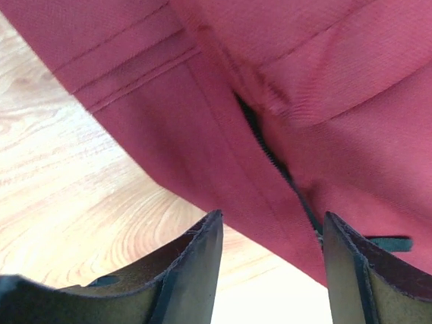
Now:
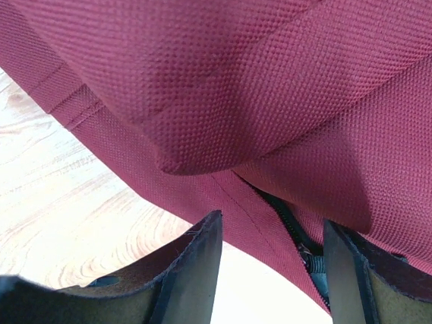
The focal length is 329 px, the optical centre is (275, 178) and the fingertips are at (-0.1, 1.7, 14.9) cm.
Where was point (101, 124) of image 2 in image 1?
[130, 107]
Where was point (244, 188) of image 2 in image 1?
[269, 173]
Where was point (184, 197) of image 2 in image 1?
[202, 185]
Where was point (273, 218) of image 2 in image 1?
[293, 204]
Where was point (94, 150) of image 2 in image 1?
[114, 135]
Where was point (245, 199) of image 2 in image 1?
[266, 186]
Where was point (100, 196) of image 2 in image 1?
[100, 191]
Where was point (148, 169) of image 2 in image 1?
[169, 156]
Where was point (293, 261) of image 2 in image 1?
[308, 249]
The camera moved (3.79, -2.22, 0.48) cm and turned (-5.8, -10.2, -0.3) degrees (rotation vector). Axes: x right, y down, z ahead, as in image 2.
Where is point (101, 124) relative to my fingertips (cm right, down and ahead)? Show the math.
In image 1: (130, 107)
Lens distortion: small
With the camera's turn undone = (130, 107) rotated by (5.8, 10.2, 0.3) degrees = (193, 76)
Disparity in x = 193 - 101 = 92 px
Pixels from centre = 193 - 275 = -82 px
Depth = (focal length × move right - pixels from centre × move ahead) / disparity = (329 × 3.79 - (-82) × 0.48) / 92 = (1246.91 - (-39.36)) / 92 = 1286.27 / 92 = 14.0 cm
Right of the camera = (x - centre x) × depth / focal length = (101 - 275) × 14.0 / 329 = -7.4 cm
Down from the camera = (y - centre y) × depth / focal length = (124 - 178) × 14.0 / 329 = -2.3 cm
From the fingertips = (right, down, depth) - fingertips = (-7.4, -2.3, 14.0) - (-0.1, 1.7, 14.9) = (-7.3, -4.0, -0.9) cm
Is that point where the fingertips would close? no
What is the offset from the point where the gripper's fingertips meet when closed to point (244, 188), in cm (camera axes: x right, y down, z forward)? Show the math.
In image 1: (269, 173)
Lens distortion: small
With the camera's turn undone = (269, 173) rotated by (5.8, 10.2, 0.3) degrees = (328, 139)
Disparity in x = 328 - 244 = 84 px
Pixels from centre = 328 - 275 = 53 px
Depth = (focal length × move right - pixels from centre × move ahead) / disparity = (329 × 3.79 - 53 × 0.48) / 84 = (1246.91 - 25.44) / 84 = 1221.47 / 84 = 14.5 cm
Right of the camera = (x - centre x) × depth / focal length = (244 - 275) × 14.5 / 329 = -1.4 cm
Down from the camera = (y - centre y) × depth / focal length = (188 - 178) × 14.5 / 329 = 0.4 cm
From the fingertips = (right, down, depth) - fingertips = (-1.4, 0.4, 14.5) - (-0.1, 1.7, 14.9) = (-1.3, -1.3, -0.4) cm
Is that point where the fingertips would close? maybe
